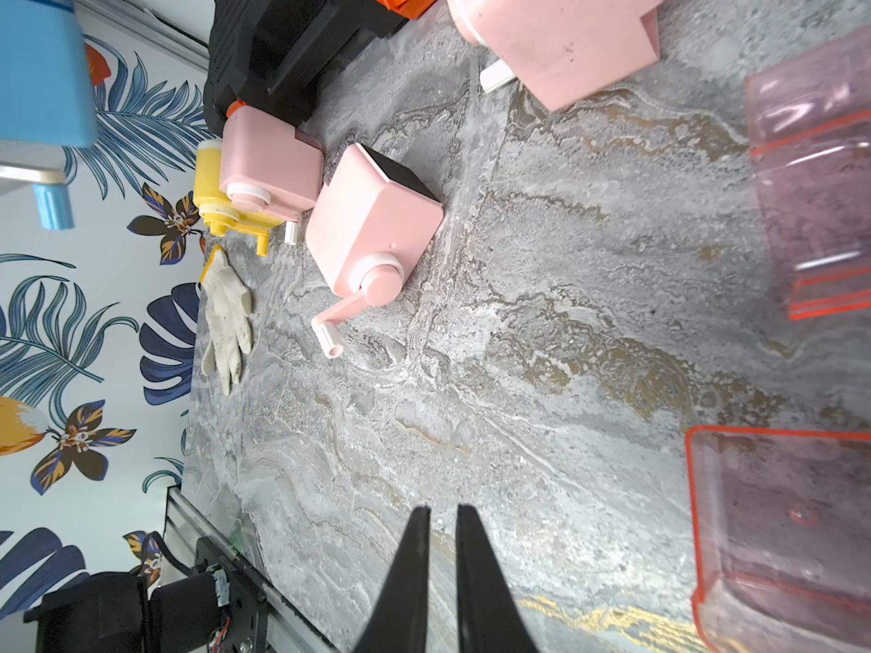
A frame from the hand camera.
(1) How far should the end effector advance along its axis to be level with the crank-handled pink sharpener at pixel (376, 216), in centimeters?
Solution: around 15.7 cm
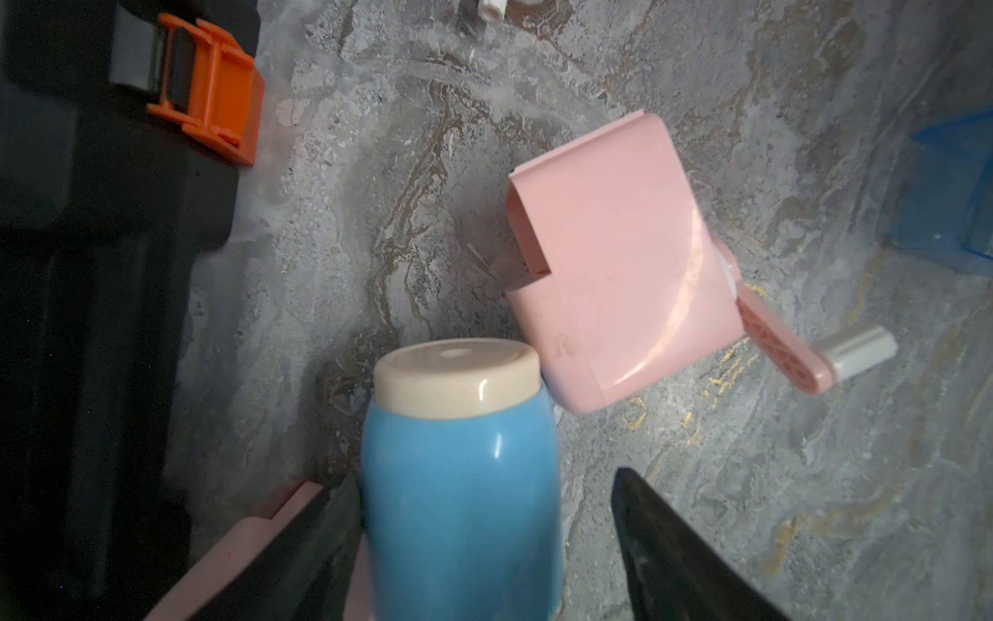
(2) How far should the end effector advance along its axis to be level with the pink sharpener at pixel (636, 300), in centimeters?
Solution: around 3.2 cm
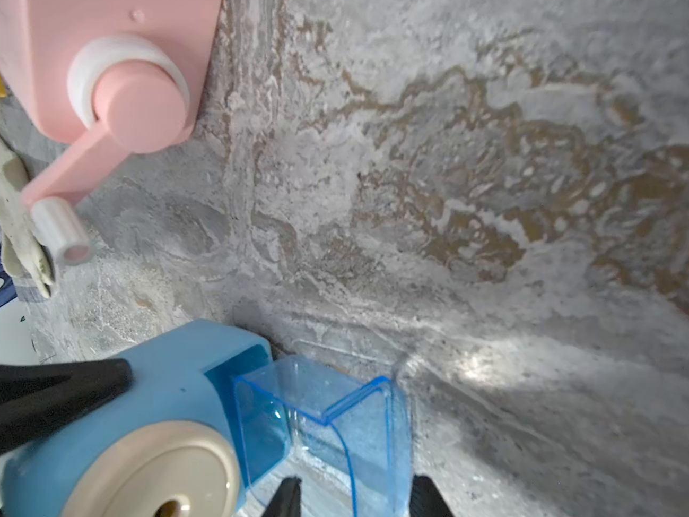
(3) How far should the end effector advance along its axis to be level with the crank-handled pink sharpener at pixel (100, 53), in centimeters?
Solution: around 6.3 cm
